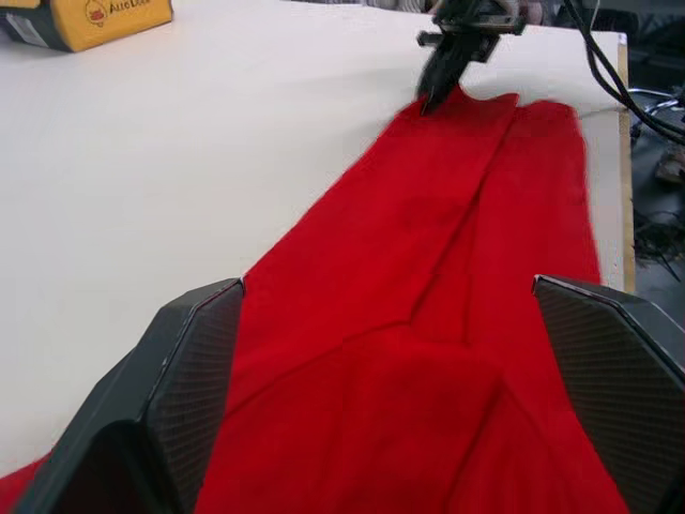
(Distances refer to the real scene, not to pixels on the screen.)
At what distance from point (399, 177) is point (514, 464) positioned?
204 millimetres

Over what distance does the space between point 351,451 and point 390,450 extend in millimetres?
14

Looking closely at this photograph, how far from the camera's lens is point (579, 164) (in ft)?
1.042

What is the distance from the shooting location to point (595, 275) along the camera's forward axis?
0.755 feet

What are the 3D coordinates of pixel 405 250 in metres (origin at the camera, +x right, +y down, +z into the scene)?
(0.036, -0.003, 0.245)

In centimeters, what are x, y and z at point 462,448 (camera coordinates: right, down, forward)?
(4.5, 7.2, 15.8)

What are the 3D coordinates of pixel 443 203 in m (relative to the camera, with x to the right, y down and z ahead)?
(0.066, -0.034, 0.276)

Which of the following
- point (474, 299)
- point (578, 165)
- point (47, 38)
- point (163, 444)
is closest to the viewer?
point (163, 444)

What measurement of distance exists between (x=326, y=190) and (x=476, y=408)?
0.181 metres

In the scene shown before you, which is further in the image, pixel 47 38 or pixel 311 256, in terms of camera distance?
pixel 47 38

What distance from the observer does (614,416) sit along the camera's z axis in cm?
7.2

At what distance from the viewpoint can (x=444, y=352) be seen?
0.602 ft

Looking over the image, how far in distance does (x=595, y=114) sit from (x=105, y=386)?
0.454 m

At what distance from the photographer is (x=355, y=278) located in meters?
0.229

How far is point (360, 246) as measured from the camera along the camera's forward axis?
0.250 meters

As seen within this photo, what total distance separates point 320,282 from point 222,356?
0.148m

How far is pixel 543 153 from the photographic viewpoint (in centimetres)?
33.0

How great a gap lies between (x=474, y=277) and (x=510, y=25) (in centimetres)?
23.9

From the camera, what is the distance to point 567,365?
0.286ft

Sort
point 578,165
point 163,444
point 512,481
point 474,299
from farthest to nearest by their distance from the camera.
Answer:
1. point 578,165
2. point 474,299
3. point 512,481
4. point 163,444

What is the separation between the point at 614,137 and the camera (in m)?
0.357

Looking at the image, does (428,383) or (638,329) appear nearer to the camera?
(638,329)
